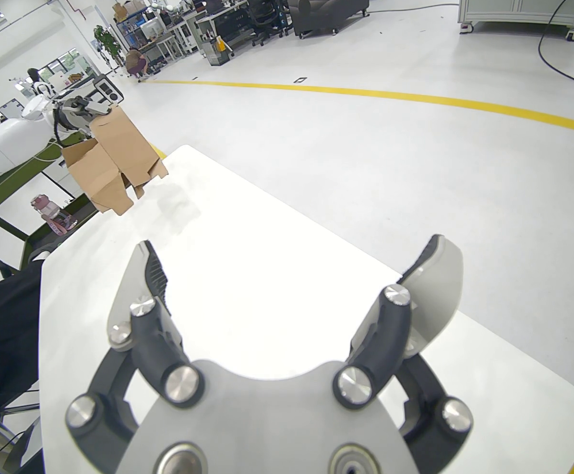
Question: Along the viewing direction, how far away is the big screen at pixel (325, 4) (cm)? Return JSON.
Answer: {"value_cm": 234.2}

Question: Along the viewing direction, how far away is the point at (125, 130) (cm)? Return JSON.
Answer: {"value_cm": 45.7}

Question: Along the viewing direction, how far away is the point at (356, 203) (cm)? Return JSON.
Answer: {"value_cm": 117.7}

